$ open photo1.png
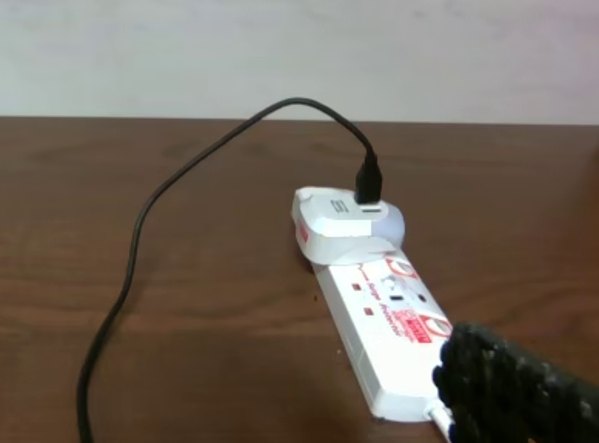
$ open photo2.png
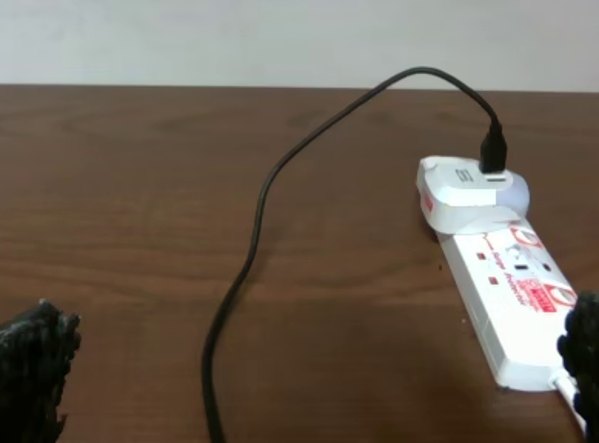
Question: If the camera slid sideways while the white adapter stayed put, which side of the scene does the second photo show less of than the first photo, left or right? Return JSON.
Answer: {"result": "right"}

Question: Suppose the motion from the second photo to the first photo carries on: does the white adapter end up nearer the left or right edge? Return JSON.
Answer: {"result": "left"}

